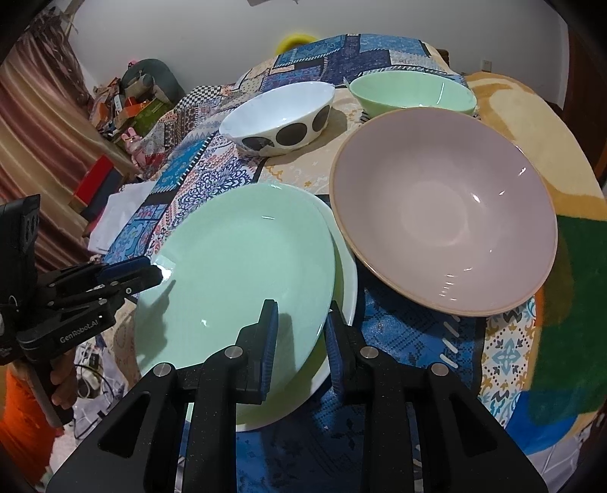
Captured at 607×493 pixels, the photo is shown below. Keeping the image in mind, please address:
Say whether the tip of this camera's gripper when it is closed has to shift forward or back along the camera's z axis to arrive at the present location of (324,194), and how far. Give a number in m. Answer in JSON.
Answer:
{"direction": "forward", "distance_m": 0.060}

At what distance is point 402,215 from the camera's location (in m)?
0.16

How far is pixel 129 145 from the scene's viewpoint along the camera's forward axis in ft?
2.61

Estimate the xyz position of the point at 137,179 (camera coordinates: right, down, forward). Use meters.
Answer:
(-0.747, -0.342, 0.882)

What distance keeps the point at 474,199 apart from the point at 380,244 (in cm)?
9.9

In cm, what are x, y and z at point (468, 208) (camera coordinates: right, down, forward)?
(13.4, -3.4, 14.5)

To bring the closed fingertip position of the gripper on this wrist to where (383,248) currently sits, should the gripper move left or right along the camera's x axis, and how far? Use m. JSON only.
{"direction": "right", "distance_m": 0.051}

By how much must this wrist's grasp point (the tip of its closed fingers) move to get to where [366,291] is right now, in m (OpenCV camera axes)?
(0.043, -0.012, 0.013)

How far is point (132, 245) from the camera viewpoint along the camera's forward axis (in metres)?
0.30

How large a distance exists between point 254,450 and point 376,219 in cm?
17.4

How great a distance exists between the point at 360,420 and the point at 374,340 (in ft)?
0.16

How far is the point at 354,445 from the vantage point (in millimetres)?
94

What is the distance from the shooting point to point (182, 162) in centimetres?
36.8

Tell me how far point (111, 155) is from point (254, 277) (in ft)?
6.08

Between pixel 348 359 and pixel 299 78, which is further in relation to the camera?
pixel 299 78

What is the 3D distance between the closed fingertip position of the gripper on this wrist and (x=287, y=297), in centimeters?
1.3

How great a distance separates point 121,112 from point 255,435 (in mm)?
1736

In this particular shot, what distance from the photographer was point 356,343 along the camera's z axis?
8.3cm

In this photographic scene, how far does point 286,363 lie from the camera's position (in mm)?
106

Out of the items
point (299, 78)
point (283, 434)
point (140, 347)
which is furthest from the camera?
point (299, 78)

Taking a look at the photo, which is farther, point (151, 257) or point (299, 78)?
point (299, 78)

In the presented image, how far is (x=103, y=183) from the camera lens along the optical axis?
799 mm

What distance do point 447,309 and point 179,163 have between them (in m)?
0.45

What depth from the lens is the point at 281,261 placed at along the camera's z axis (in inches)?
5.74

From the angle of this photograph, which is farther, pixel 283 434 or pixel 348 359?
pixel 283 434

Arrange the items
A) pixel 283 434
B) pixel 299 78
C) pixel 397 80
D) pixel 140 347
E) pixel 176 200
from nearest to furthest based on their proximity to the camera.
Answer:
pixel 283 434, pixel 140 347, pixel 397 80, pixel 176 200, pixel 299 78

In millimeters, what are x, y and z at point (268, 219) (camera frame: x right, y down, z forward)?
(-20, -23, 164)
